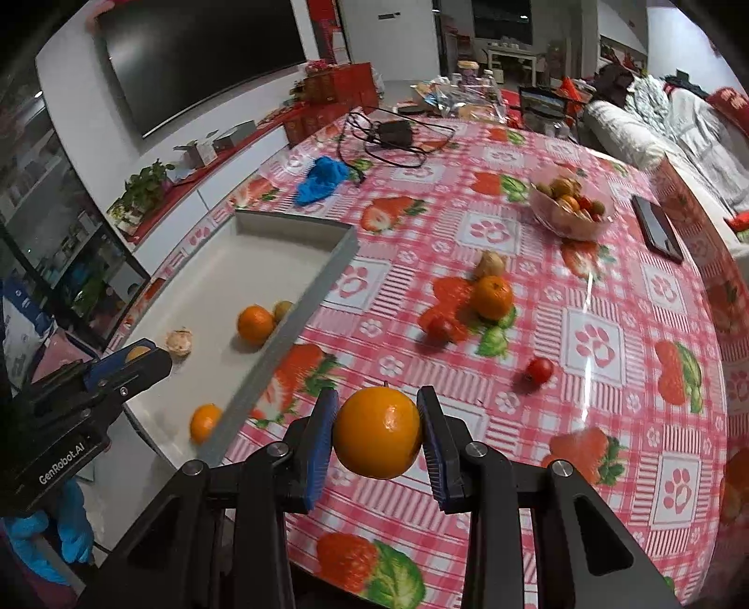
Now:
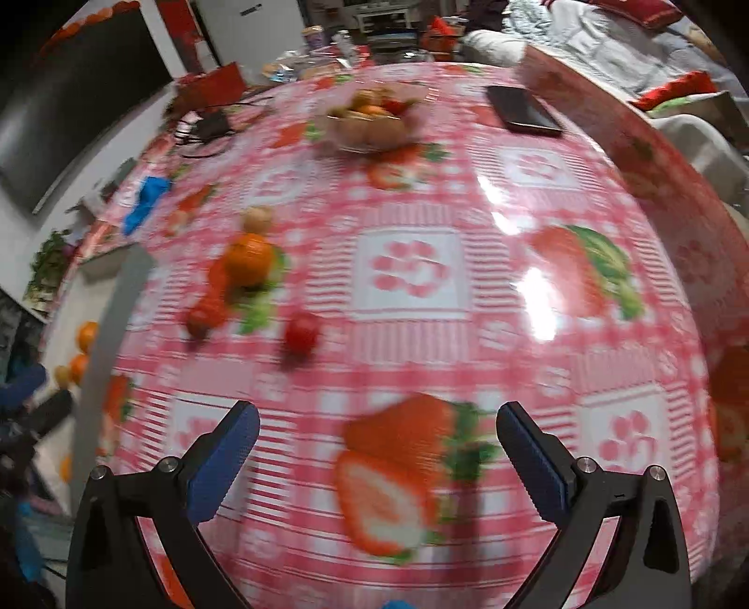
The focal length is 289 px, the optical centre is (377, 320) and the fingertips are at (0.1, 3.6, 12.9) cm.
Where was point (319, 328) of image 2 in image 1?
[552, 371]
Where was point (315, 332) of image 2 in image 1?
[552, 373]
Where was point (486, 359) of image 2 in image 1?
[626, 415]
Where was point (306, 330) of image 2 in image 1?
[548, 370]
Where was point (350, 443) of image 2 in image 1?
[553, 450]
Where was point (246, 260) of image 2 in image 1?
[502, 300]
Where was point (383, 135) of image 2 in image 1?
[580, 230]
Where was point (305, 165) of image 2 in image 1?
[510, 223]
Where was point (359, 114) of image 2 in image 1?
[568, 204]
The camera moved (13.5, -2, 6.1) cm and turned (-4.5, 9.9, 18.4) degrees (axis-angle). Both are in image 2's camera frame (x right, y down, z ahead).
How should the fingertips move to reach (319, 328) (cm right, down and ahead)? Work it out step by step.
Same point in image 1: (552, 371)
Lens distortion: too large to triangulate
Depth by eye ~ 15.1 cm
Right of the camera = (x - centre x) * depth / focal length = (319 - 377) * 15.1 / 289 = -3.0 cm
Down from the camera = (y - centre y) * depth / focal length = (328 - 320) * 15.1 / 289 = 0.4 cm
Offset = (right, down, depth) - fingertips = (-3.0, 0.4, 15.1) - (0.1, 3.6, 12.9) = (-3.1, -3.2, 2.2) cm
Between the fingers? no
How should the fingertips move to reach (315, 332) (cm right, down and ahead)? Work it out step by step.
Same point in image 1: (552, 373)
Lens distortion: too large to triangulate
Depth by eye ~ 14.9 cm
Right of the camera = (x - centre x) * depth / focal length = (315 - 377) * 14.9 / 289 = -3.2 cm
Down from the camera = (y - centre y) * depth / focal length = (332 - 320) * 14.9 / 289 = 0.6 cm
Offset = (right, down, depth) - fingertips = (-3.2, 0.6, 14.9) - (0.1, 3.6, 12.9) = (-3.3, -3.0, 2.0) cm
Between the fingers? no
